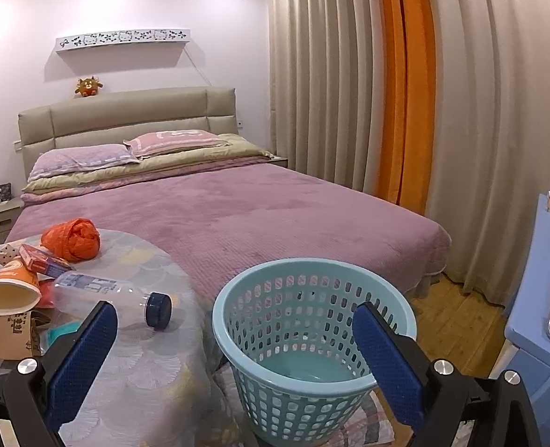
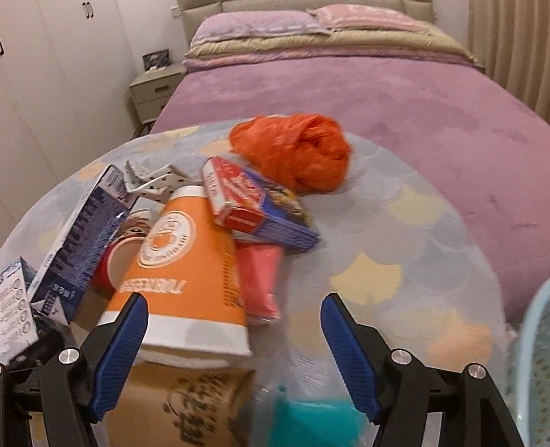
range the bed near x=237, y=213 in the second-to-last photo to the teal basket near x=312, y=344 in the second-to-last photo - 28.4 inches.
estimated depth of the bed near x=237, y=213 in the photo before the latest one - 44.6 inches.
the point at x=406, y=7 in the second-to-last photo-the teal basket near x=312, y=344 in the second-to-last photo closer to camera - The teal basket near x=312, y=344 in the second-to-last photo.
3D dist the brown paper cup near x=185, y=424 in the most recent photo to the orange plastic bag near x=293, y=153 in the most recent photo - 8.7 inches.
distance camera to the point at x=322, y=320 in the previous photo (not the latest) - 19.2 inches.
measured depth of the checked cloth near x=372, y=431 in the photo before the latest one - 15.5 inches.
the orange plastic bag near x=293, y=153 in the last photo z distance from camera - 9.9 inches.
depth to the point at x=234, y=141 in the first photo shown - 82.1 inches.
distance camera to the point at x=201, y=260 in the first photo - 30.9 inches.
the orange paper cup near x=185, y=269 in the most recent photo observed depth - 6.0 inches.
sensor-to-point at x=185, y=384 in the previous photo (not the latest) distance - 9.2 inches.
